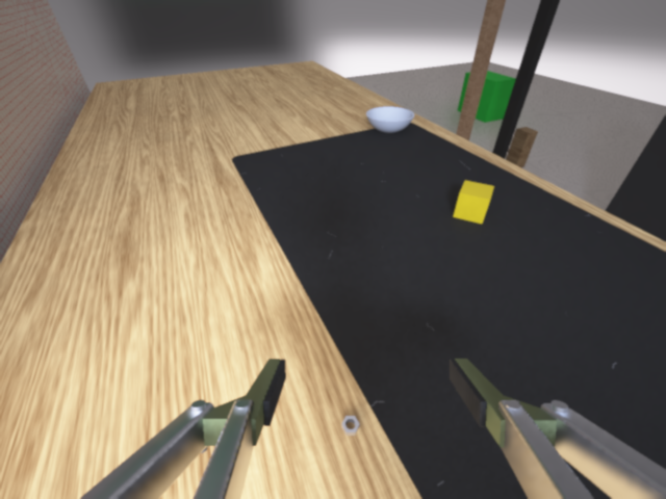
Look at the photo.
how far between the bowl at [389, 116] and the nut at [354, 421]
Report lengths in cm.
54.1 centimeters
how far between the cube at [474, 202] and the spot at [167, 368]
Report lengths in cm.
32.7 centimeters
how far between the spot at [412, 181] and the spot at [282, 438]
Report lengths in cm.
34.5 centimeters
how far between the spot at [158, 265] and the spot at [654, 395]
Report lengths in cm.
40.7 centimeters
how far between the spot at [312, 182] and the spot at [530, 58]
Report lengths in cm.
225.6 centimeters
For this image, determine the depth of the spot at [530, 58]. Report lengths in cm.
198.7 centimeters
